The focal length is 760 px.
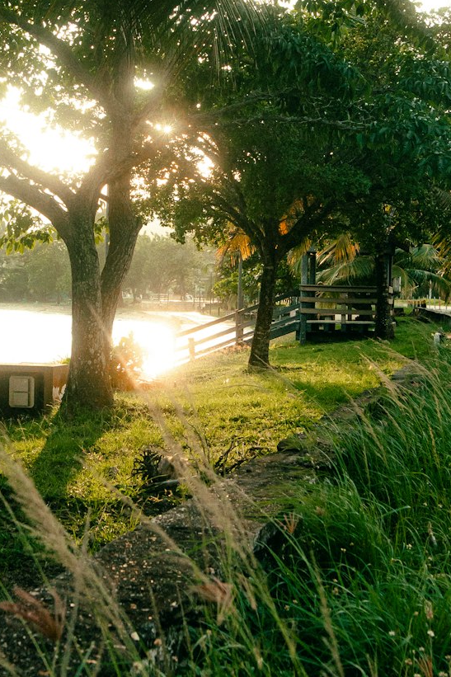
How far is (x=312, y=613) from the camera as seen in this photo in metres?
2.76

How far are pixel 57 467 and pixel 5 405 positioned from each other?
3.90m

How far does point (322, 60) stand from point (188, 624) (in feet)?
22.7

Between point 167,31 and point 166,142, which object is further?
point 166,142

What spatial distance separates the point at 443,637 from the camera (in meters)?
2.88

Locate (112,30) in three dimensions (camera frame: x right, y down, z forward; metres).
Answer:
(-1.23, -3.36, 8.07)

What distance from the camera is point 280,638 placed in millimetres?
2938

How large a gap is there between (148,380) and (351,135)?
203 inches

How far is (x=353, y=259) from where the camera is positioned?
25.8m

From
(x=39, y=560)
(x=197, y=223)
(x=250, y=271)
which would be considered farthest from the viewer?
(x=250, y=271)

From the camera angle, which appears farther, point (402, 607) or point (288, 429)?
point (288, 429)

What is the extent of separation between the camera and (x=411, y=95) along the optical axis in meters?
9.41

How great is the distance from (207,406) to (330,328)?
15671 millimetres

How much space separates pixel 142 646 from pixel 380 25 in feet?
41.9

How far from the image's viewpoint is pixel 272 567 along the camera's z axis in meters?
3.56

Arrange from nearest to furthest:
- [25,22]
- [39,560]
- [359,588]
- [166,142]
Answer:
[359,588], [39,560], [25,22], [166,142]

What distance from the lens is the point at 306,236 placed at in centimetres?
1682

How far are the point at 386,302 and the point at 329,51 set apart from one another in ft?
45.8

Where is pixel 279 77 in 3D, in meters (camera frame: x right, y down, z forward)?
(0.66, -3.16, 9.15)

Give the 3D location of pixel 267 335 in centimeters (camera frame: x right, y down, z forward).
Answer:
(86, -8, 1605)

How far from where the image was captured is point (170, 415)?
9.21 m

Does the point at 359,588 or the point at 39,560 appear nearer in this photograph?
the point at 359,588

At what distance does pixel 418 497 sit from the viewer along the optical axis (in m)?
4.39
